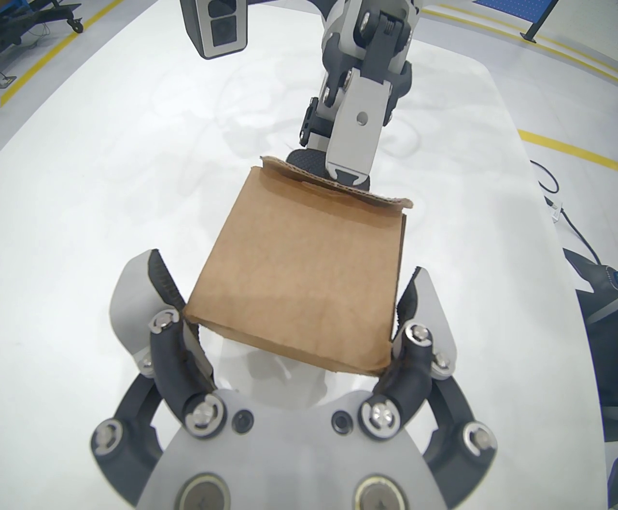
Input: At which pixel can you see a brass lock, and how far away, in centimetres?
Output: brass lock not found
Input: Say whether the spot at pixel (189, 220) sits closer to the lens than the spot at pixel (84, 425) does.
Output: no
